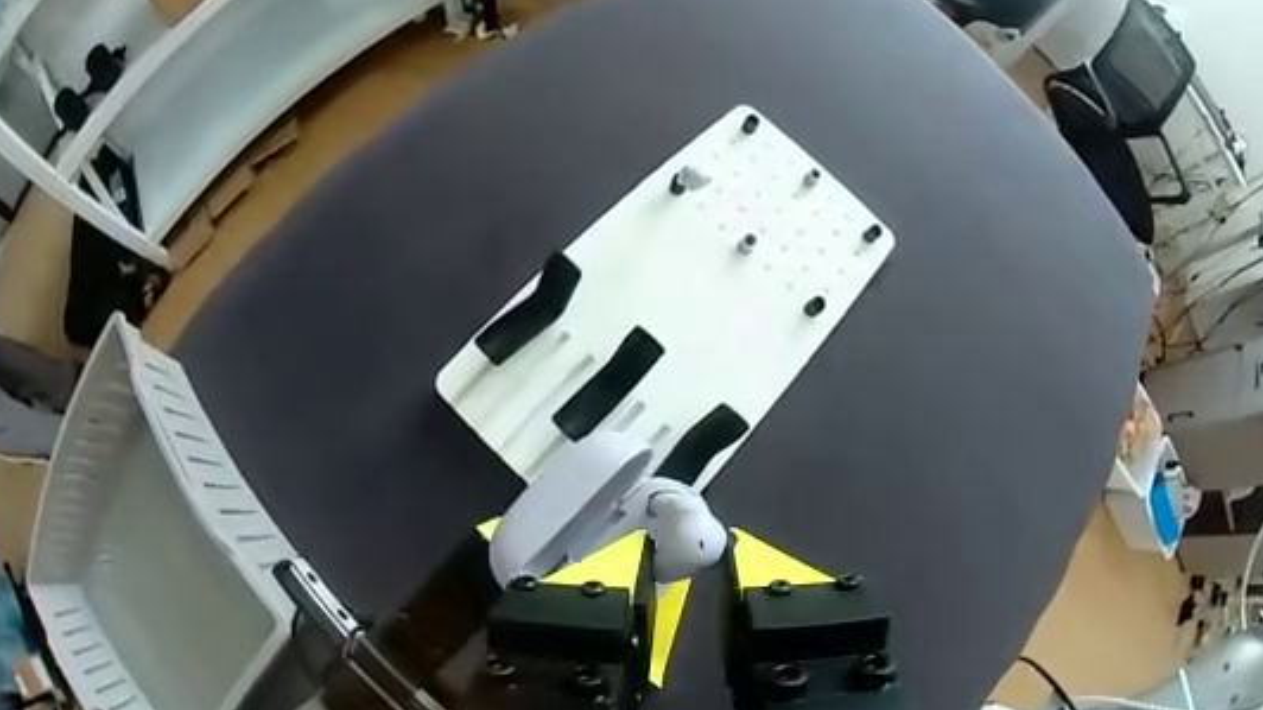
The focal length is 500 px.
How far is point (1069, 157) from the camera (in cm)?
47.5
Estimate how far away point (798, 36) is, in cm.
39.8
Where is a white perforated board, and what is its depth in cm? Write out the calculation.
Pixel: (663, 260)
Opposite edges: (586, 231), (763, 417)
Size in the image = √((763 − 586)² + (417 − 231)²) = 257 px
True size ≈ 15.9 cm
Distance from the camera = focal length × true size / size in the image = 500 × 15.9 / 257 = 30.9 cm
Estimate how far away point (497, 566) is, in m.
0.10
